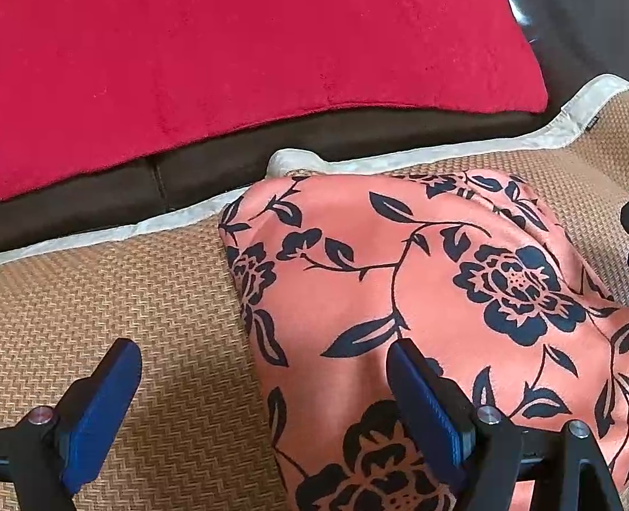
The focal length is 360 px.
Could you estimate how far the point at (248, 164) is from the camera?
Approximately 42.8 cm
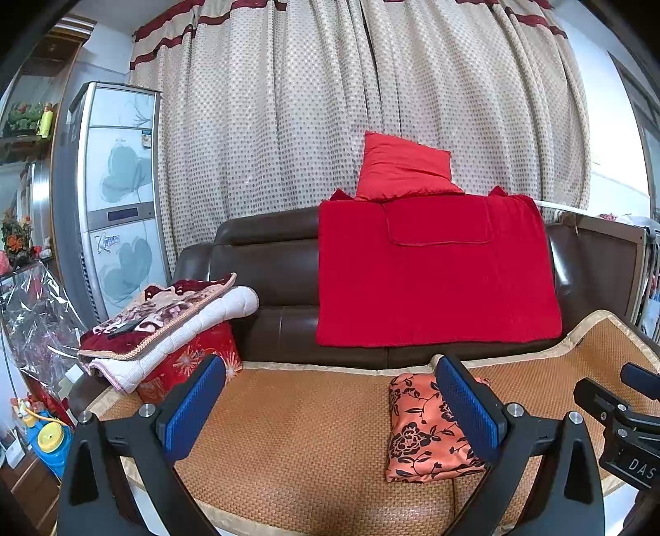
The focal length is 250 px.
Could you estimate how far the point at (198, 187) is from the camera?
Approximately 110.9 cm
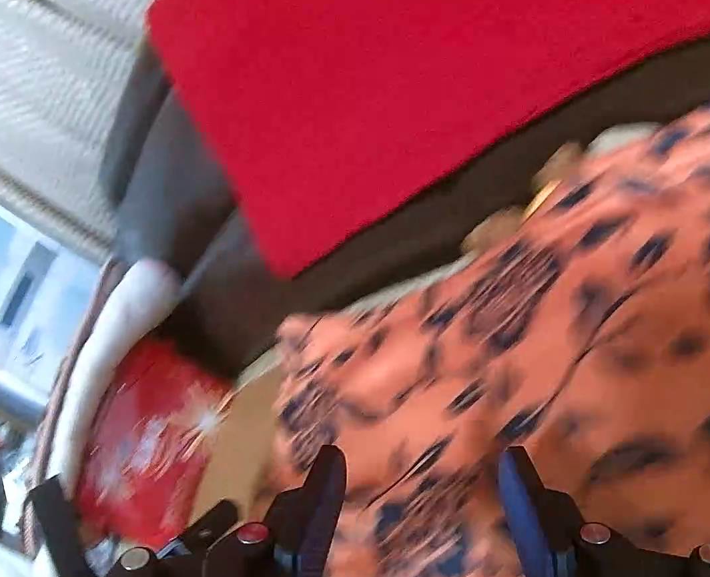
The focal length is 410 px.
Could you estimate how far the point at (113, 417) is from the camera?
Approximately 60.5 cm
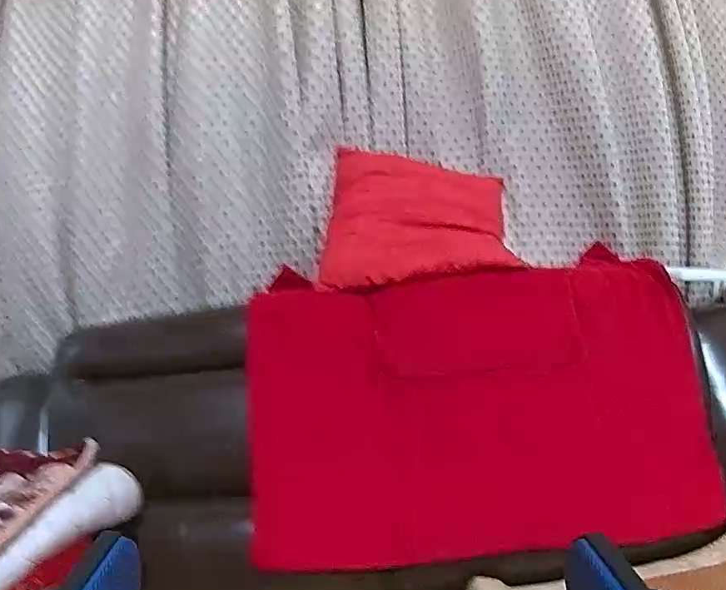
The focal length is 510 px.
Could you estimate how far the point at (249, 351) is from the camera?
Approximately 92.9 cm
